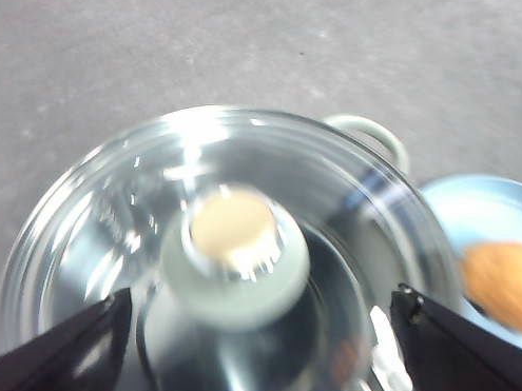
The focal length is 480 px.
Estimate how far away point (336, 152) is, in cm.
31.6
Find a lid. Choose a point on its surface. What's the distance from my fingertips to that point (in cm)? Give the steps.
Where the fingertips would meet: pixel (263, 301), depth ≈ 13.3 cm
Lid: pixel (262, 236), depth ≈ 21.3 cm
Forward = object depth - fingertip depth = 21.3 - 13.3 = 8.0 cm
Right of the fingertips ≈ -0.1 cm
Down from the fingertips ≈ -1.3 cm
Straight-line distance = √(forward² + right² + down²) = √(8.0² + (-0.1)² + (-1.3)²) = 8.1 cm
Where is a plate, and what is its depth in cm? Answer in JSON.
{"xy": [478, 209], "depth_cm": 44.5}
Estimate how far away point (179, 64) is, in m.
0.529
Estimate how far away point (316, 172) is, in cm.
32.3
